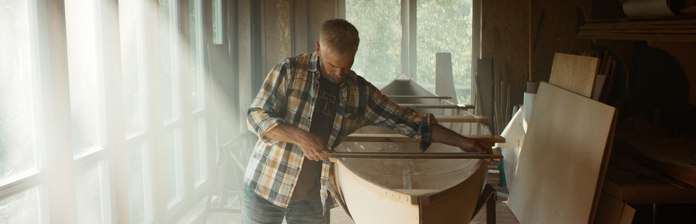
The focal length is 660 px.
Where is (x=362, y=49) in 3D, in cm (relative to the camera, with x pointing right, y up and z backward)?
(17, 72, -760)

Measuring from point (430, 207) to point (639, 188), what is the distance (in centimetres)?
161

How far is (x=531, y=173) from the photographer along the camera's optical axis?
4.75 m

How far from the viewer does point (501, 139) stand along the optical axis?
11.1 ft

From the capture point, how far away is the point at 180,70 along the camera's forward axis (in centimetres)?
519

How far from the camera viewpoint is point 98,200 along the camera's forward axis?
390 centimetres

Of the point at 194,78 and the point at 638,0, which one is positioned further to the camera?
the point at 194,78

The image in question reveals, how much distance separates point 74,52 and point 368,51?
14.4ft

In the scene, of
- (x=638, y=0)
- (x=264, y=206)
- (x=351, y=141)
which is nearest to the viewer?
(x=264, y=206)

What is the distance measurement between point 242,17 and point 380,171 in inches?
144

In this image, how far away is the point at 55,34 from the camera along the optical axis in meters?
3.14

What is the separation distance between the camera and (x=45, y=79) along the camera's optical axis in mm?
3096

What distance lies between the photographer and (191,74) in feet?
17.7

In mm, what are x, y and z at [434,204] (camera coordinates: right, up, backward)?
(329, -351, -2521)

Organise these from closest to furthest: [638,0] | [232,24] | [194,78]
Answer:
[638,0] < [194,78] < [232,24]

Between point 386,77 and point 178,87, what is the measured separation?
3.02 m

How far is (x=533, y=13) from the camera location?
732cm

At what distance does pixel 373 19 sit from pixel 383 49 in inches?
14.1

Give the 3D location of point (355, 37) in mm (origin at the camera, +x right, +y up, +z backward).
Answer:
(30, 288, -2547)

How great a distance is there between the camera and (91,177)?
379cm

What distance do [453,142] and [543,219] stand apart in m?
1.67

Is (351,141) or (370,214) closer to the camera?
(370,214)
